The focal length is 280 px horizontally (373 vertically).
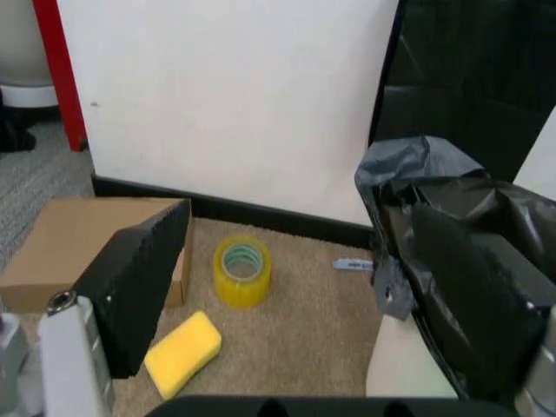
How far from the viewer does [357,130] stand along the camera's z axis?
0.598 m

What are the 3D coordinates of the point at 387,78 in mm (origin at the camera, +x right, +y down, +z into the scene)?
(196, -176, 502)

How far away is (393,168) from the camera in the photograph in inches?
15.97

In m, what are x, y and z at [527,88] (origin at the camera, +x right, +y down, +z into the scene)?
(0.440, -0.161, 0.496)

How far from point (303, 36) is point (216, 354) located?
0.463 m

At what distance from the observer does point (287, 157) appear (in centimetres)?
63.8

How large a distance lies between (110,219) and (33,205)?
252 mm

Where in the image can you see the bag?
(473, 261)

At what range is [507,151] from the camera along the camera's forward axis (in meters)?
0.547

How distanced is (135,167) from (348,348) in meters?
0.571

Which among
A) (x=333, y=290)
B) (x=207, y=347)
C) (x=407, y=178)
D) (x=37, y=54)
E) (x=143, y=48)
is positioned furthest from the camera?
(x=37, y=54)

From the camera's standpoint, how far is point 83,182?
2.482 feet

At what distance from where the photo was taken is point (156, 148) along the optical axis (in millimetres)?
650

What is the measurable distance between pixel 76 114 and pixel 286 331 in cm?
69.8

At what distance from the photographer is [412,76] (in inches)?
19.73

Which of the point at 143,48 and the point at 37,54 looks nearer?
the point at 143,48

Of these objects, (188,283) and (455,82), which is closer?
(455,82)

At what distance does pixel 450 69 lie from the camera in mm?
498
